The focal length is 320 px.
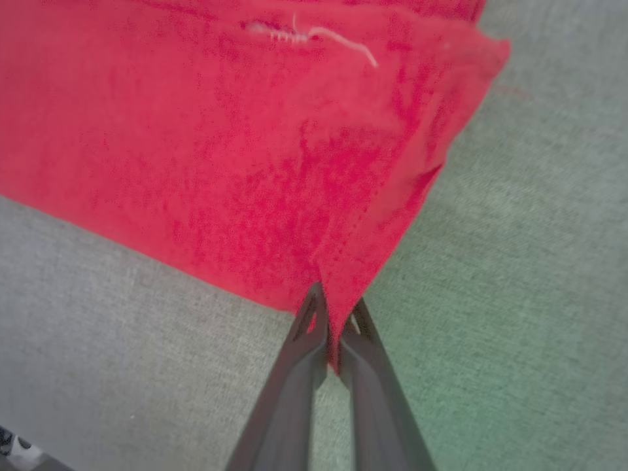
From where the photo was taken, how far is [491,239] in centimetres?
10.7

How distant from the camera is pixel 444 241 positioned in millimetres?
109

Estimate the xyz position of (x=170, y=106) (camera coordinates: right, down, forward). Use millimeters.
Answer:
(-51, -46, 115)

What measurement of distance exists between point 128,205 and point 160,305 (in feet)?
0.131

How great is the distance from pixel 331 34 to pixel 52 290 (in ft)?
0.479

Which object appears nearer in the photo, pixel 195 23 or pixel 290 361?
pixel 290 361

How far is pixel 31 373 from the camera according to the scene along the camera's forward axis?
0.139 meters

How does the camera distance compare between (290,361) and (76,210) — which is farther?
(76,210)

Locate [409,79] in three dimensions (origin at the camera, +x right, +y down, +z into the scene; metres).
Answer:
(0.030, -0.050, 0.101)

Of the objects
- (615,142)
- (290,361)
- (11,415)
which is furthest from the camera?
(11,415)

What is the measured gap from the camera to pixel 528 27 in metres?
0.105

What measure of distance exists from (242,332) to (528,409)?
0.105m

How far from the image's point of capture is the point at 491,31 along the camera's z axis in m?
0.105

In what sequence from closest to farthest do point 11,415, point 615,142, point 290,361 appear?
point 290,361
point 615,142
point 11,415

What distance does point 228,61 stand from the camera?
0.365ft

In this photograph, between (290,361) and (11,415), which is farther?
(11,415)

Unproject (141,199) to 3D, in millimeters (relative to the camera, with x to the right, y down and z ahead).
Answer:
(-63, -13, 120)

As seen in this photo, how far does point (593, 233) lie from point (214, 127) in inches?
5.30

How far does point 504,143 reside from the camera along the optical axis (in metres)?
0.106

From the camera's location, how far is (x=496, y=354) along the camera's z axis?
108 mm

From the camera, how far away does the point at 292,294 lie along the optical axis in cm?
11.3

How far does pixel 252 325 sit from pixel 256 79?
0.286ft

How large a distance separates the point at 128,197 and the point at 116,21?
6.4 centimetres
